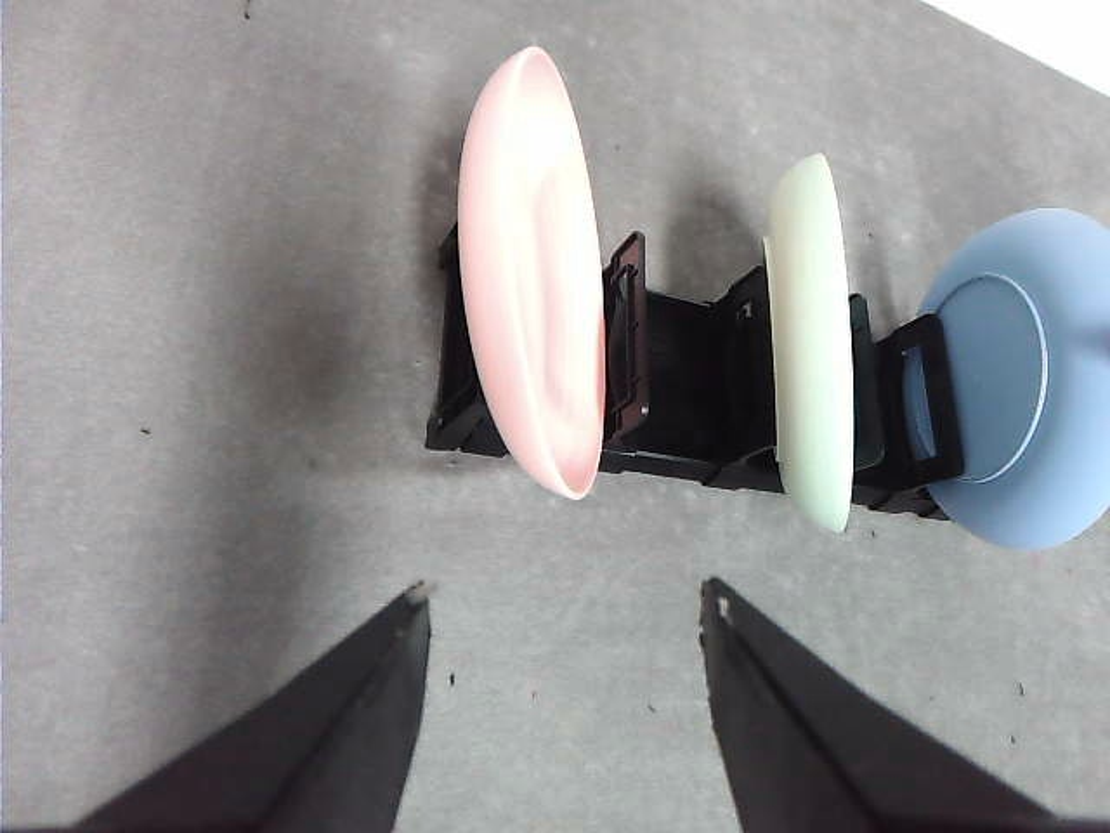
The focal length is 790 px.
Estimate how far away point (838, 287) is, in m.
0.339
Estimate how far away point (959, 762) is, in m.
0.074
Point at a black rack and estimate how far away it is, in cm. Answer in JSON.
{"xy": [687, 363], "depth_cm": 47.9}
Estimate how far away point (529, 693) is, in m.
0.389
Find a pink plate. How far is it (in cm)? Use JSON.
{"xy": [561, 365], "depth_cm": 38.4}
